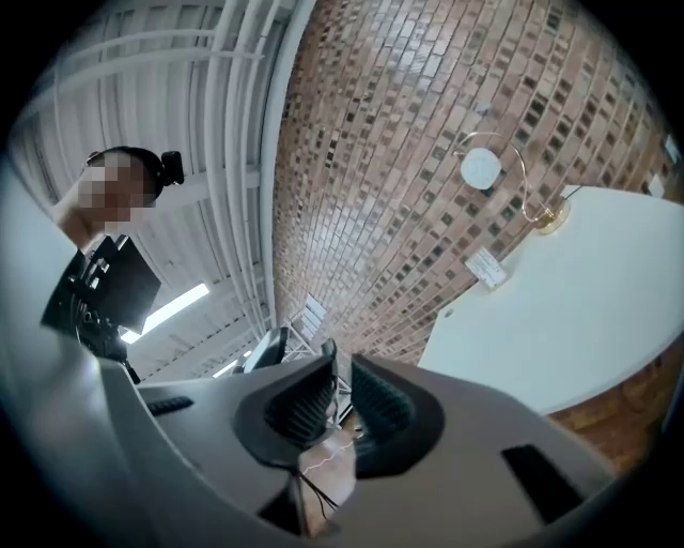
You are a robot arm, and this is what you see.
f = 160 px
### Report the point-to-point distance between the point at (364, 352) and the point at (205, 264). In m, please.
Estimated: 2.30 metres.

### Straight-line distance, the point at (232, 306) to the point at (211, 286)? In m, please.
Looks like 0.87 metres.

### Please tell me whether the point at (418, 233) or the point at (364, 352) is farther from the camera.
The farther one is the point at (364, 352).

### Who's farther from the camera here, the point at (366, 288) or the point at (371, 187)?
The point at (366, 288) is further.

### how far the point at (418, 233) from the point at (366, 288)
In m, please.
It comes to 0.53 metres.

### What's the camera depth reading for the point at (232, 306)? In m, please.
It's 2.83 metres away.

